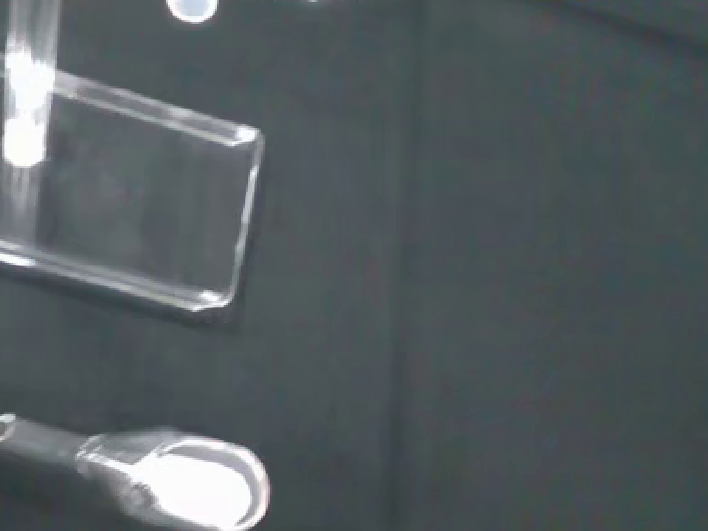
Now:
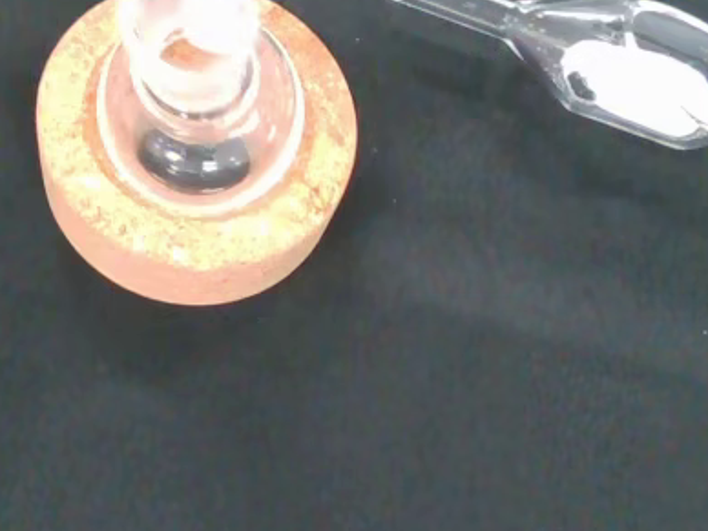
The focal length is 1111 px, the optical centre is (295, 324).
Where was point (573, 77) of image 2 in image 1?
[137, 487]
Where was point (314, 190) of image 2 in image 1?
out of view
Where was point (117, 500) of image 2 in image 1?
out of view
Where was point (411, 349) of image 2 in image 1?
out of view
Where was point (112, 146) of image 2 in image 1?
out of view
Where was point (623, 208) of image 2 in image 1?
out of view
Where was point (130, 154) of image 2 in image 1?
out of view
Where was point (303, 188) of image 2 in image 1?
out of view
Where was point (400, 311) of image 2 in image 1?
out of view
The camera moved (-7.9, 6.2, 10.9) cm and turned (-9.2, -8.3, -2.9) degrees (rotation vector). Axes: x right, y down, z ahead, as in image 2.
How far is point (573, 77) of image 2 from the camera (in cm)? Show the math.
Same point in image 1: (137, 487)
Lens distortion: small
Without the rotation = (137, 487) rotated by (9.2, 8.3, 2.9) degrees = (297, 303)
Parallax in x = 297 - 573 = -276 px
Pixels from centre = 297 - 295 = 2 px
Depth = (focal length * move right - pixels from centre * move ahead) / parallax = (1111 * (-7.9) - 2 * 10.9) / (-276) = (-8776.9 - 21.8) / (-276) = -8798.7 / (-276) = 31.9 cm
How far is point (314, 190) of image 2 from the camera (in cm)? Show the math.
Same point in image 1: out of view, so can't triangulate
Estimated depth: about 27.2 cm
